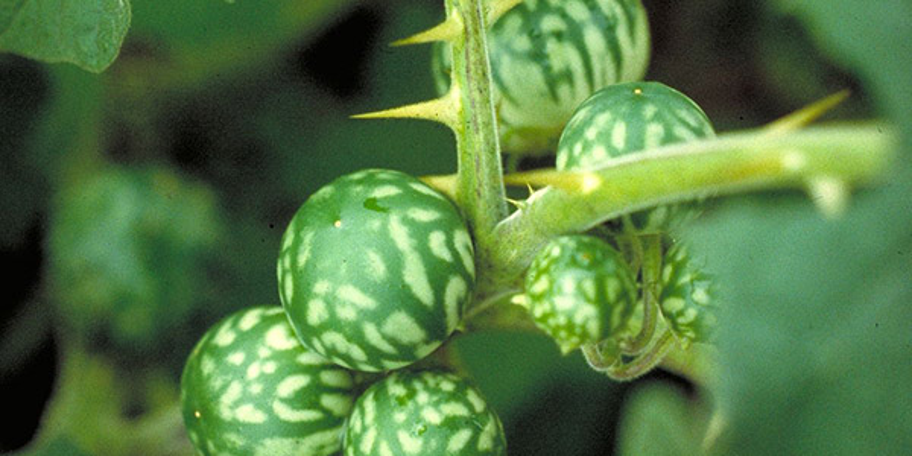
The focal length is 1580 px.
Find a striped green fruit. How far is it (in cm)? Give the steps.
Pixel: (376, 271)
Opposite edges: (335, 362), (417, 180)
Apparent span = √((417 - 335)² + (362 - 180)²) = 200 px
Physical span ≈ 2.5 cm
Distance = focal length · physical span / apparent span = 1580 · 2.5 / 200 = 19.8 cm
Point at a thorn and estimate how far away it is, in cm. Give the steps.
Pixel: (421, 111)
Opposite edges: (351, 116), (455, 108)
Apparent span = √((455 - 351)² + (116 - 108)²) = 104 px
Physical span ≈ 1.3 cm
Distance = focal length · physical span / apparent span = 1580 · 1.3 / 104 = 19.8 cm
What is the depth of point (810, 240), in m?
0.149
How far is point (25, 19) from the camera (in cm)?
20.2
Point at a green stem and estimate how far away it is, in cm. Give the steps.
Pixel: (684, 180)
Opposite edges: (496, 228), (894, 134)
Apparent span = √((894 - 496)² + (228 - 134)²) = 409 px
Physical span ≈ 4.2 cm
Distance = focal length · physical span / apparent span = 1580 · 4.2 / 409 = 16.2 cm
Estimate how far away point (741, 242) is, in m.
0.147
